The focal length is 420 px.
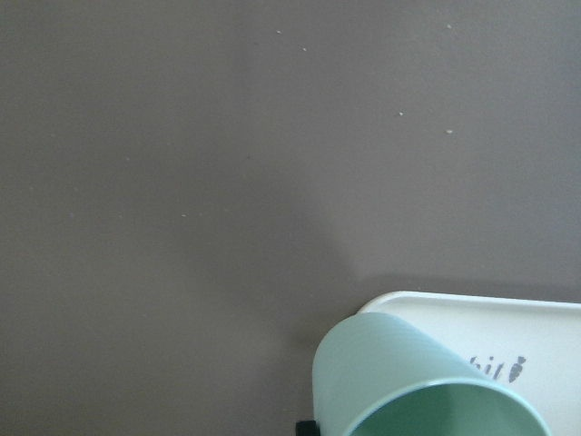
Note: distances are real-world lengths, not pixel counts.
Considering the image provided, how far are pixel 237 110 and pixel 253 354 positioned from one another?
0.457 ft

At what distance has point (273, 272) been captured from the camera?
0.242m

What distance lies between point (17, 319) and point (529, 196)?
0.997 ft

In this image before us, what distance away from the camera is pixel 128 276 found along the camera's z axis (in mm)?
234

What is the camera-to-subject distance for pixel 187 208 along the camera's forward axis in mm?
236

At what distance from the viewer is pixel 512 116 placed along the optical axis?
256mm

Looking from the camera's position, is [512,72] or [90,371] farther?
[512,72]

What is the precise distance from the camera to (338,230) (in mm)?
246

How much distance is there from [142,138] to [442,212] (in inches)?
7.02

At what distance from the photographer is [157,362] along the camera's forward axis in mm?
237

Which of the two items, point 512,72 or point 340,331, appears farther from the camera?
point 512,72

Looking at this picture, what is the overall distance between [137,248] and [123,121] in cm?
7.0

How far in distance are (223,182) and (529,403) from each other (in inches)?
9.01

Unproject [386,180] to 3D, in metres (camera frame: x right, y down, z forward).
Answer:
(0.056, -0.024, 0.248)

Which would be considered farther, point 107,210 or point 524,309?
point 524,309

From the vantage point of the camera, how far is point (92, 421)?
23.4 cm

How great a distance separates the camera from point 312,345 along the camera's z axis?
0.808 ft

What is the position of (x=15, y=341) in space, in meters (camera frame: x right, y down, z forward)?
(-0.149, 0.066, 0.228)

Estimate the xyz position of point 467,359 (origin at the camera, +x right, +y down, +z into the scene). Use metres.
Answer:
(0.107, 0.084, 0.255)

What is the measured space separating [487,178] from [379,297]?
9.8cm

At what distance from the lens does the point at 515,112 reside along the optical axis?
10.09 inches
